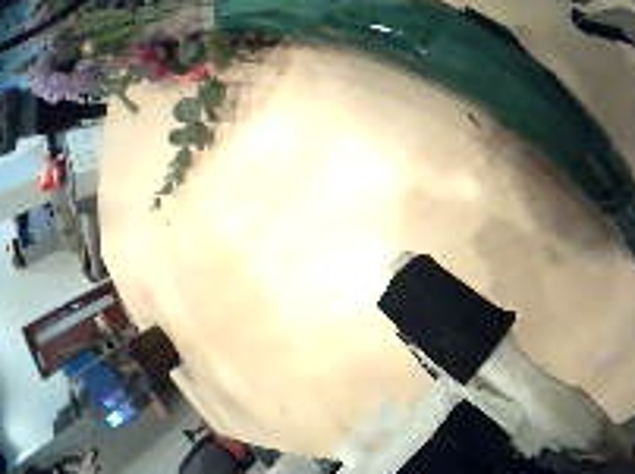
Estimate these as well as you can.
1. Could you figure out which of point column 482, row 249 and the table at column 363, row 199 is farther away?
The table at column 363, row 199.
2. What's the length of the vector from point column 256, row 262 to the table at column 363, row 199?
Around 5 inches, point to point.
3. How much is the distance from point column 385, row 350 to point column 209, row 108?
The distance is about 9 inches.
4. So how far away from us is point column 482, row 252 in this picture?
The depth is 5 inches.
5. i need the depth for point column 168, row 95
I'd say 9 inches.
